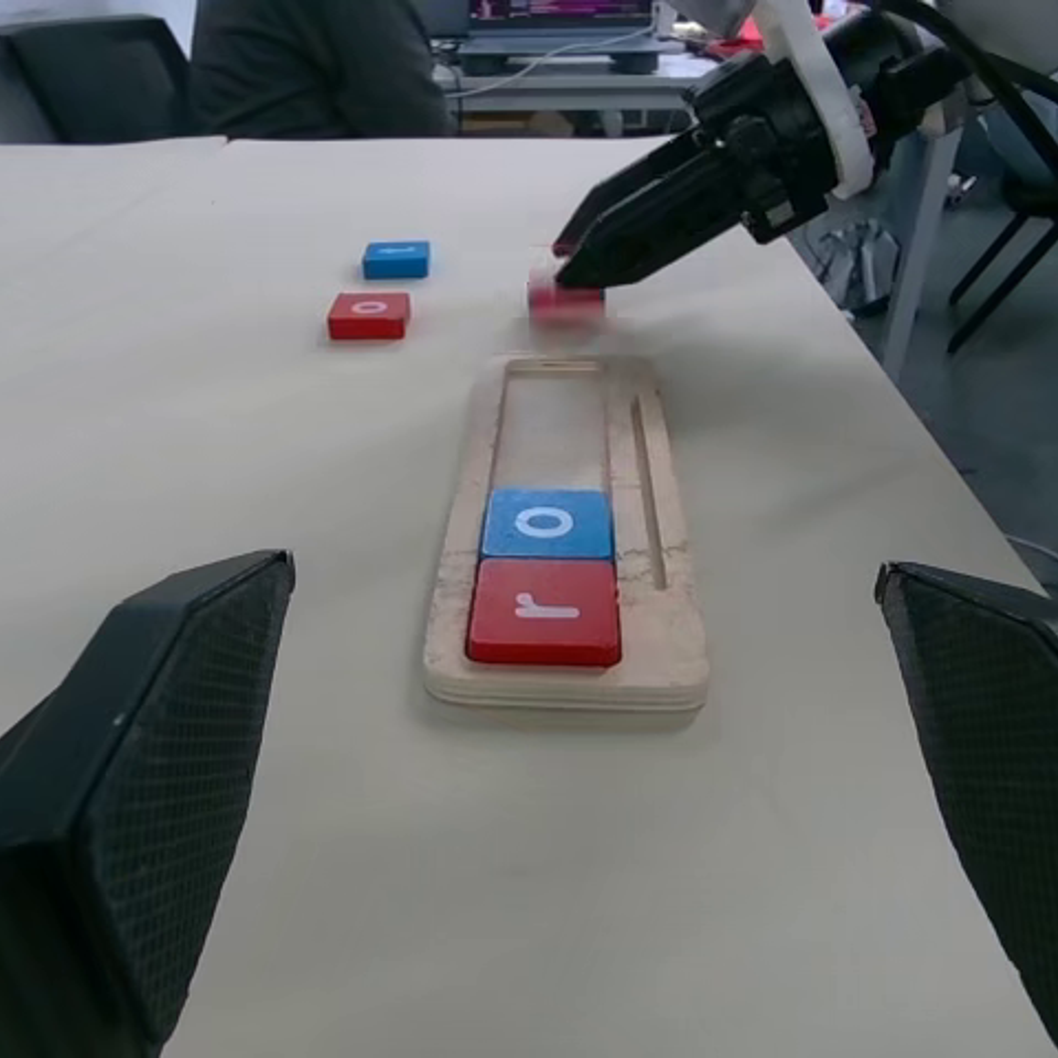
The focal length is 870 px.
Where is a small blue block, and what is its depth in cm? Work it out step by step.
Position in the image: (389, 258)
Edge pixels: (364, 260), (428, 260)
Size in pixels = 428 − 364 = 64 px
Actual size ≈ 2.9 cm
Depth = focal length × actual size / size in pixels = 870 × 2.9 / 64 = 39.4 cm
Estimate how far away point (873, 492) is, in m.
0.244
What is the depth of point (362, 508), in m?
0.236
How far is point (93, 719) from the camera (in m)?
0.063
